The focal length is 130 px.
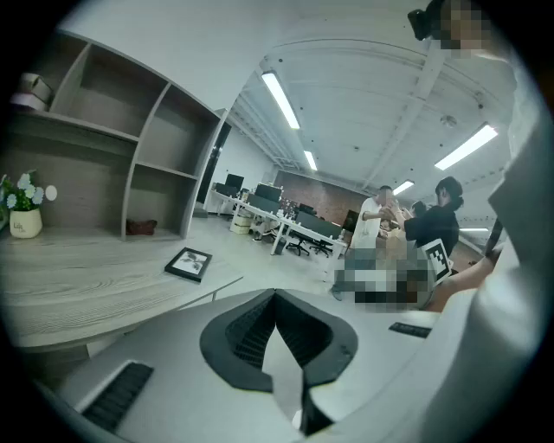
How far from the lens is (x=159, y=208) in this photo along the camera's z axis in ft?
1.597

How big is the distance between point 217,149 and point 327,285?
14.161 ft

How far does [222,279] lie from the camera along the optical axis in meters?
0.386

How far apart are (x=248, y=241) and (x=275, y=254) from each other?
0.672 m

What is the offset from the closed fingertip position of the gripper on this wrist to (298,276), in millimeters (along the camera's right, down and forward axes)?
(348, 867, 1979)

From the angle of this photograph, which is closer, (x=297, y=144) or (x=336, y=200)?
(x=297, y=144)

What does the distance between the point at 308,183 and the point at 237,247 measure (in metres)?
3.917

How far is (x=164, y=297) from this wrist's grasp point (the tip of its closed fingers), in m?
0.324

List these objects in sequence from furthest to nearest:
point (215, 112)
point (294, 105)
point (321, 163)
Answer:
point (321, 163), point (294, 105), point (215, 112)

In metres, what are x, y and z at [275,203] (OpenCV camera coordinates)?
(-0.027, -0.367, 2.594)

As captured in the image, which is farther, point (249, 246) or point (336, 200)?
point (336, 200)

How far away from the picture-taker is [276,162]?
498.1 cm

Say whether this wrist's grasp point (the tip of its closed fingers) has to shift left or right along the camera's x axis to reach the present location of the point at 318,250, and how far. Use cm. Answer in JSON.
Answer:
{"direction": "right", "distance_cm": 127.9}

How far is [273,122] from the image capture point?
2.748 m

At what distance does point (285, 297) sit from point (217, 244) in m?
2.405

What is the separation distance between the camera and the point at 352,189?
446.2cm

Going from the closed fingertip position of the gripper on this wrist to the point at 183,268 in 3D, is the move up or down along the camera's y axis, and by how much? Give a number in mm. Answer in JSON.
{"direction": "down", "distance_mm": 89}

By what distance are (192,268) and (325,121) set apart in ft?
10.150

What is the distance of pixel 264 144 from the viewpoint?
4033mm

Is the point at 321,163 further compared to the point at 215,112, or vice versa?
the point at 321,163

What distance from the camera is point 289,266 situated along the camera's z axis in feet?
7.699

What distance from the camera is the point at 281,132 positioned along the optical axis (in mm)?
3114

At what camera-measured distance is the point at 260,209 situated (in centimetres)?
271.2

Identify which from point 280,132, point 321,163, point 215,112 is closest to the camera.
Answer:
point 215,112

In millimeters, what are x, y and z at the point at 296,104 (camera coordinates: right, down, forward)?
(368, -2238, 1963)

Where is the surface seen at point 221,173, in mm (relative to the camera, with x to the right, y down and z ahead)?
(-1682, -1466, 3626)

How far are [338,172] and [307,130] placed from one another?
2187 millimetres
